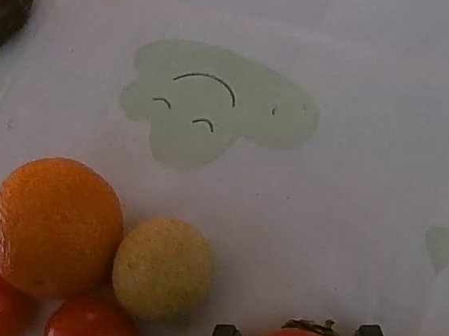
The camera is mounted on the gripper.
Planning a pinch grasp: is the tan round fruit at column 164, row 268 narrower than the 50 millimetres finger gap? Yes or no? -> Yes
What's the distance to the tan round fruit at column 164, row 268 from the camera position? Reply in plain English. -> The distance between the camera and the tan round fruit at column 164, row 268 comes out to 116 millimetres.
